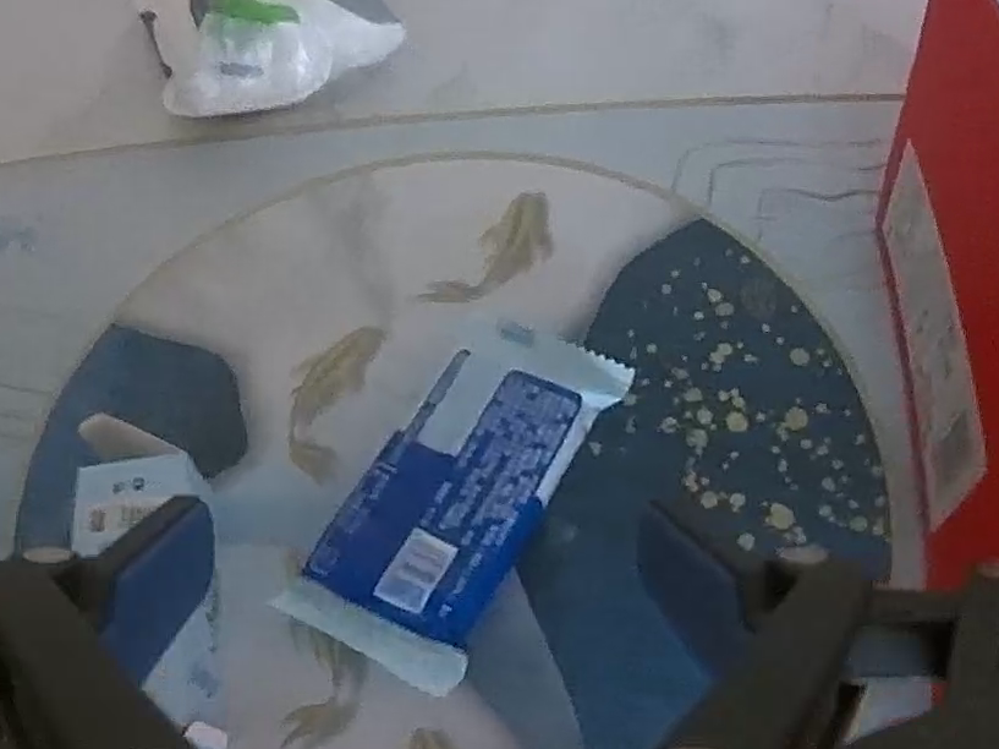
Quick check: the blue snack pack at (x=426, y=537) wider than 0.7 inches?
Yep.
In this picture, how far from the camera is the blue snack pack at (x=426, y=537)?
8.4 inches.
